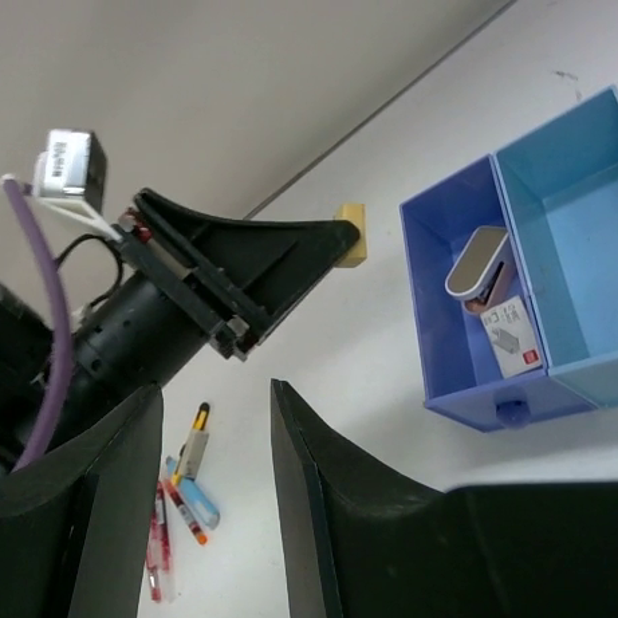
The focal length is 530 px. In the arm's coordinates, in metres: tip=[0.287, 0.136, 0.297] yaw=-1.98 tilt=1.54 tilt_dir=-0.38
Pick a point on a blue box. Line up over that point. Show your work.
Blue box: pixel (578, 181)
Where the gripper would land: (612, 550)
Gap right in the image: about 0.079 m, ignoring height (the point only appears left of the landing spot because of the viewpoint)
Gap up in the image: about 0.228 m
Image right, in the arm's axes = (cos(yaw), sin(yaw)) = (cos(-1.98), sin(-1.98)) = (-0.398, -0.917)
Image up, in the arm's axes = (-sin(yaw), cos(yaw)) = (0.917, -0.398)
Move = gap right * image right + gap up * image up = 0.079 * (-0.398, -0.917) + 0.228 * (0.917, -0.398) = (0.178, -0.163) m
New position = tip + move = (0.287, 0.136) + (0.178, -0.163) = (0.465, -0.027) m
Length of the move = sqrt(0.178^2 + (-0.163)^2) = 0.241 m
Lined up before moving (within 0.02 m)? 0.241 >= 0.02, so no
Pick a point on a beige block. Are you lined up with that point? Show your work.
Beige block: pixel (353, 213)
Where the gripper would land: (612, 550)
Gap right in the image: about -0.008 m
Gap up in the image: about 0.159 m
Image right, in the arm's axes = (cos(yaw), sin(yaw)) = (cos(-1.98), sin(-1.98)) = (-0.398, -0.917)
Image up, in the arm's axes = (-sin(yaw), cos(yaw)) = (0.917, -0.398)
Move = gap right * image right + gap up * image up = -0.008 * (-0.398, -0.917) + 0.159 * (0.917, -0.398) = (0.149, -0.056) m
New position = tip + move = (0.287, 0.136) + (0.149, -0.056) = (0.436, 0.080) m
Length of the move = sqrt(0.149^2 + (-0.056)^2) = 0.159 m
Lined up (within 0.02 m)? 0.159 >= 0.02, so no
